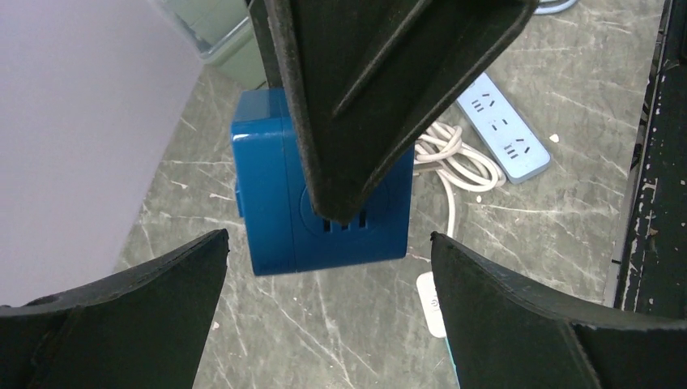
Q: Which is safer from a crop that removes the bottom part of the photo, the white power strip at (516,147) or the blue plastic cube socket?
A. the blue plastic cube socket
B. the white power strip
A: B. the white power strip
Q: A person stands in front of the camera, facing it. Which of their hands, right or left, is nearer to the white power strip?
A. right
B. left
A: B. left
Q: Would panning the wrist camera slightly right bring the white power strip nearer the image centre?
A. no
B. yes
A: B. yes
